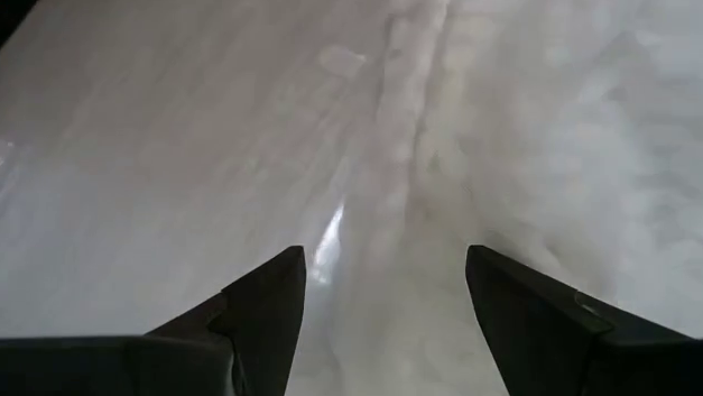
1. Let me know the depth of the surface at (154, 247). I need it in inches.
6.5
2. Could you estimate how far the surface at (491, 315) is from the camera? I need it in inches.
3.5
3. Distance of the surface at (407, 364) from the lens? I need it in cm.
14.6
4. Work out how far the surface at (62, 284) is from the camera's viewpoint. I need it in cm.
16.7
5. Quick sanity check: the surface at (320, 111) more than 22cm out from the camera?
No.
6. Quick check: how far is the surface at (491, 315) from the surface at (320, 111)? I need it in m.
0.118
